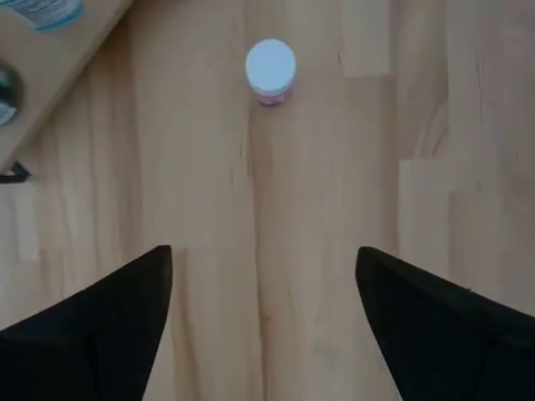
Need the left-right offset of the cap seen at [272, 57] wrt the fingertips. (Unit: cm)

right: 1.4

Suppose you drive the end effector forward by 10 centimetres. Would you still come up short of the cap seen at [272, 57]? Write 1 for yes and 0 for no.

1

